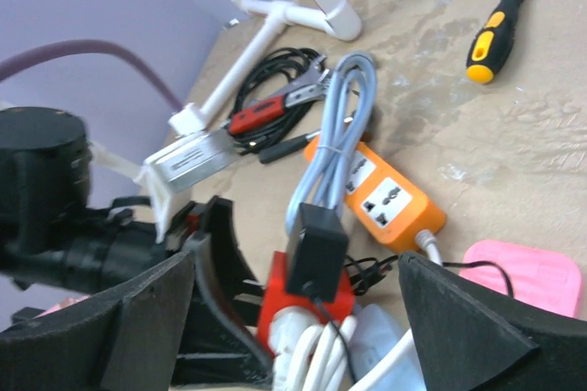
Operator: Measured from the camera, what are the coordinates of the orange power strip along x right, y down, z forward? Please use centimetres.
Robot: [7.2, 1.4, 28.0]
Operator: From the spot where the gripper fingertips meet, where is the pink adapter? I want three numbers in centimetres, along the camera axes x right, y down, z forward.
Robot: [14.3, 2.2, 6.3]
